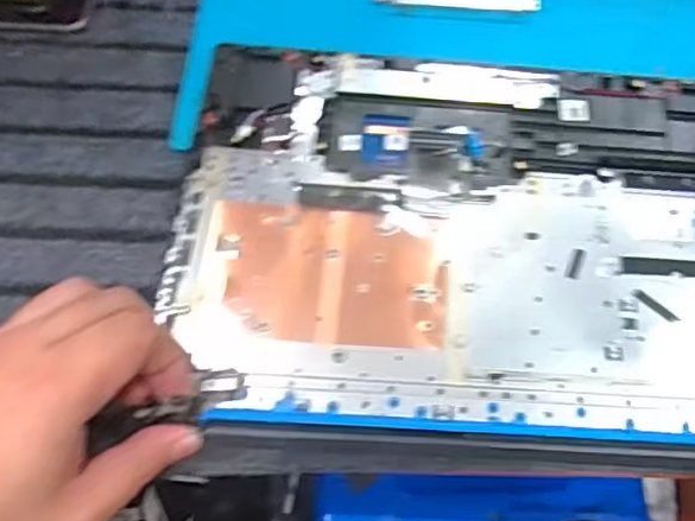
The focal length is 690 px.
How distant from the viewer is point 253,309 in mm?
375

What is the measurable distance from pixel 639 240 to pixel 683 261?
0.027m

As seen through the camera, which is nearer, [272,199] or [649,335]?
[649,335]

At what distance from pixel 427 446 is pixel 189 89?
267mm

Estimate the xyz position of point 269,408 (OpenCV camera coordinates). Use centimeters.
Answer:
(-3.7, 7.4, 35.2)

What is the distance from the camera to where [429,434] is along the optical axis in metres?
0.340

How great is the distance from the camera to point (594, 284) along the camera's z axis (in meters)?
0.364

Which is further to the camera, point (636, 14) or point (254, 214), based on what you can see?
point (636, 14)

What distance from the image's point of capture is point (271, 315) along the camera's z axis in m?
0.374

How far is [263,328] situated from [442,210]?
0.388ft

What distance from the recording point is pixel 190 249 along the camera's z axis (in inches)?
15.46

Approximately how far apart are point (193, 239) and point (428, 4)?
9.11 inches

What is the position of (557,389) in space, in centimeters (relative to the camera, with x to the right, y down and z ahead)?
(10.8, 6.7, 34.1)

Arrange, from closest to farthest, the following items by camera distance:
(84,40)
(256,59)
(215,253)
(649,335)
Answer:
(649,335)
(215,253)
(256,59)
(84,40)

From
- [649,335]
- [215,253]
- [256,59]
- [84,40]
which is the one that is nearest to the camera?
[649,335]

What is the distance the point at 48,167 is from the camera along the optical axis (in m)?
0.442

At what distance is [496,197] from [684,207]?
0.113 metres

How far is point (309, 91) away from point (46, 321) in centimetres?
20.7

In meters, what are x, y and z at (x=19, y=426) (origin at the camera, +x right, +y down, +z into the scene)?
(-0.117, 0.061, 0.272)

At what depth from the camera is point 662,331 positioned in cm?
34.9

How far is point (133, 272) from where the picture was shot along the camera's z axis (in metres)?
0.409

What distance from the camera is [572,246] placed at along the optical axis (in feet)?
1.229

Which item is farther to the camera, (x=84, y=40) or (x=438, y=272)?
(x=84, y=40)
